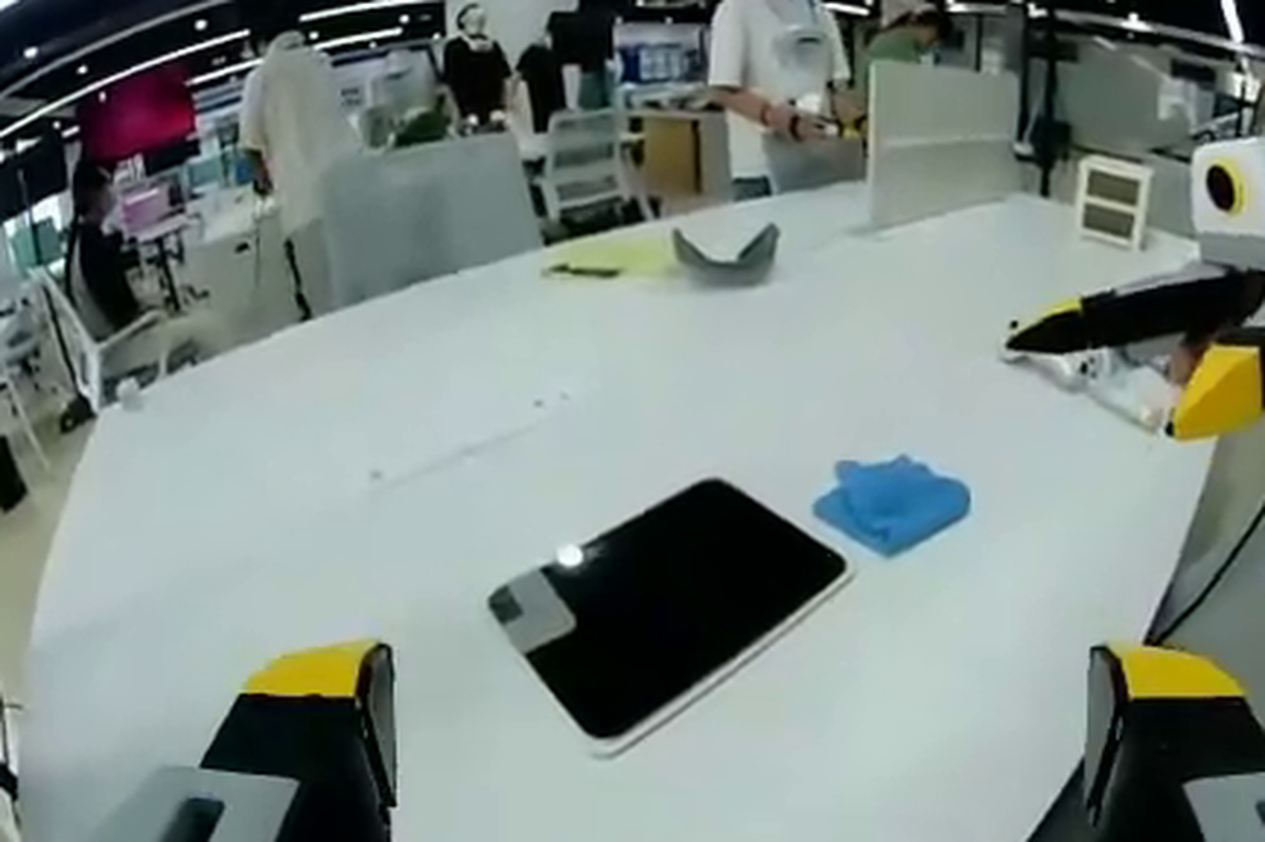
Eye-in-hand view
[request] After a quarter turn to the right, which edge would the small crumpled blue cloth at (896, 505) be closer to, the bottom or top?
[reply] Bottom
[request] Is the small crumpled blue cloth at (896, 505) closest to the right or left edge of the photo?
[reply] Right
